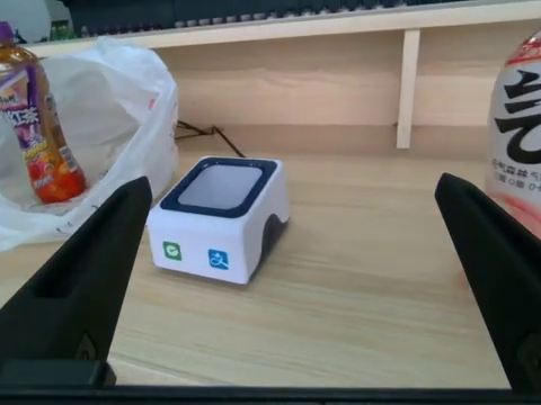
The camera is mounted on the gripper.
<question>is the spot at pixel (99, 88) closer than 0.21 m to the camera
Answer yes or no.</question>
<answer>no</answer>
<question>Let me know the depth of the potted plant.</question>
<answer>no potted plant in view</answer>
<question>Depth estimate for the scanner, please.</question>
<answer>about 0.303 m</answer>
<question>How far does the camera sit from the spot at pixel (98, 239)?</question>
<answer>about 0.094 m</answer>
